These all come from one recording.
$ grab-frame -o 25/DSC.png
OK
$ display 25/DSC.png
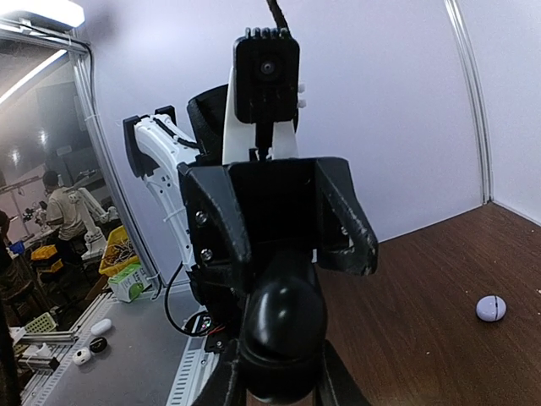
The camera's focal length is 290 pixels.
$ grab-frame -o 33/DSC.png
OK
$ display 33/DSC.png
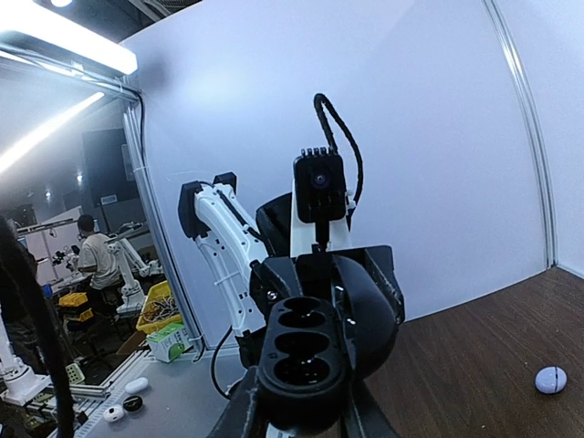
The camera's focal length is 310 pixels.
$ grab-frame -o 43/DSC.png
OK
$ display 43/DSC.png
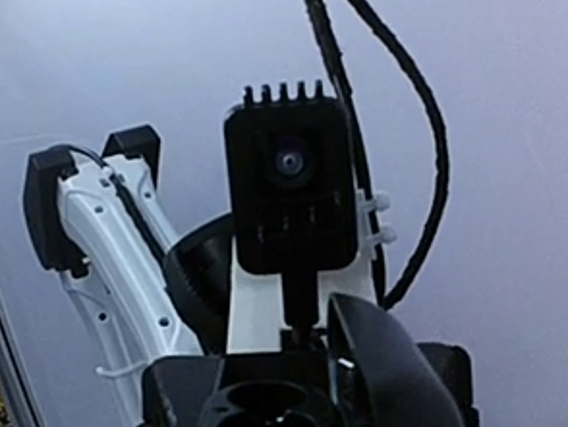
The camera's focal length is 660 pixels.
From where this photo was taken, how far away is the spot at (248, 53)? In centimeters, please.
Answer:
I'd estimate 69.1 cm.
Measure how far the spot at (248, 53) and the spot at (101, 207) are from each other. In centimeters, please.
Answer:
It's about 33.3 cm.
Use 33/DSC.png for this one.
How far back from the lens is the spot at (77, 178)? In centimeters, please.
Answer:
318.7 cm from the camera.
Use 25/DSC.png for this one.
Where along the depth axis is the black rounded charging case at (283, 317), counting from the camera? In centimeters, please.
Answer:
That's 7.3 cm.
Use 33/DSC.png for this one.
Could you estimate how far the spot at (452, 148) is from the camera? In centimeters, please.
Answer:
I'd say 66.6 cm.
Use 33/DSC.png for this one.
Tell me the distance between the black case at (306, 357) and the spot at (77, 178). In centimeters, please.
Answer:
Roughly 418.0 cm.
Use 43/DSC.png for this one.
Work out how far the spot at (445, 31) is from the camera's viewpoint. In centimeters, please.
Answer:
Approximately 67.7 cm.
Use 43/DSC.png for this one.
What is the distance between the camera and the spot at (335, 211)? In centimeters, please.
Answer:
Somewhere near 18.3 cm.
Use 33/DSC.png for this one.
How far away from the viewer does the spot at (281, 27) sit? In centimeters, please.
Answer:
About 65.7 cm from the camera.
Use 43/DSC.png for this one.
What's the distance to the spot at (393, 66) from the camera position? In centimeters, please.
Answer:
It's roughly 68.3 cm from the lens.
